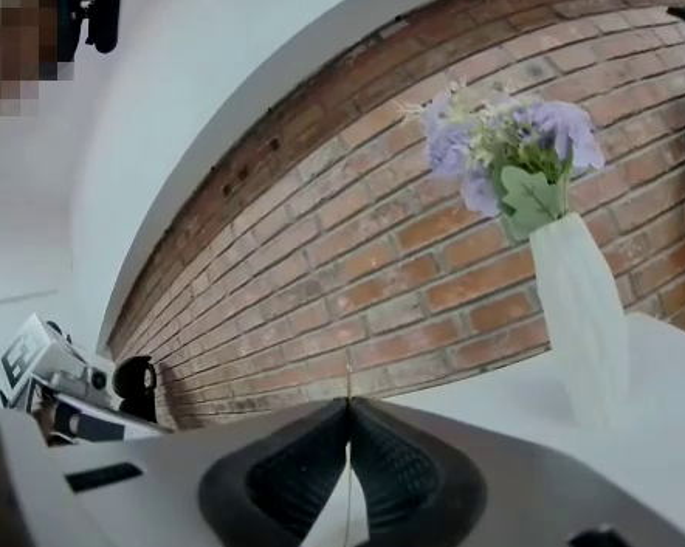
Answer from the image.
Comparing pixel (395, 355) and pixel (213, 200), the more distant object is pixel (213, 200).
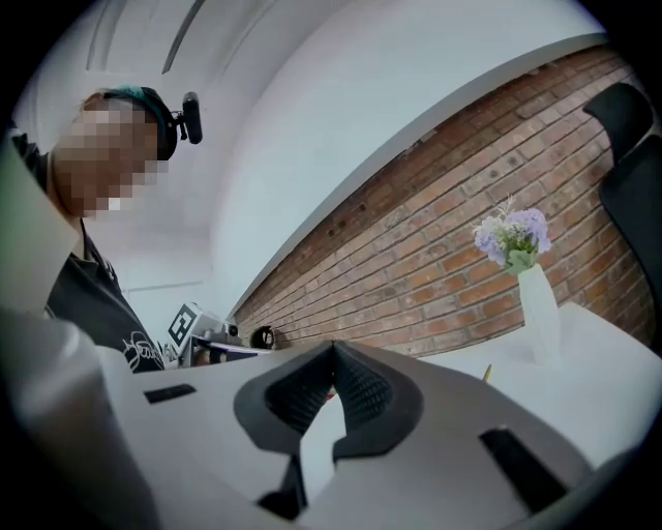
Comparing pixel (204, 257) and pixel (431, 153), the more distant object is pixel (204, 257).
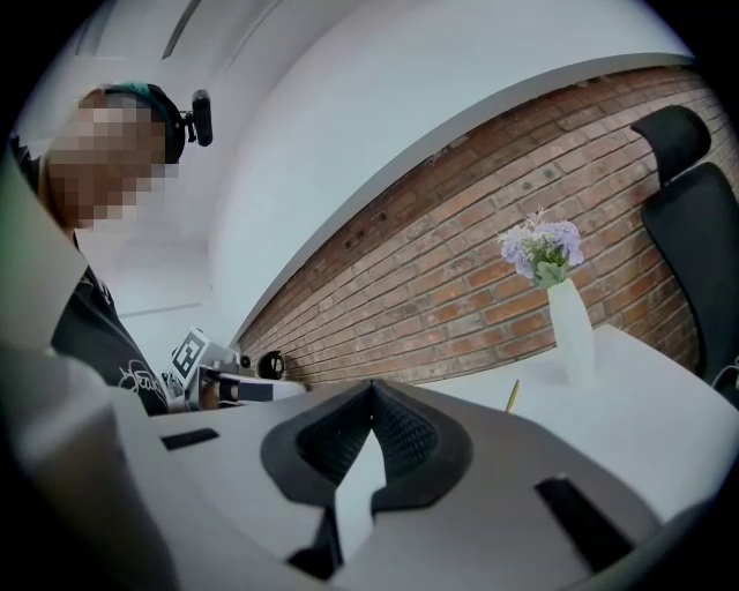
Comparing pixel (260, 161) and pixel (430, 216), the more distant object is pixel (260, 161).
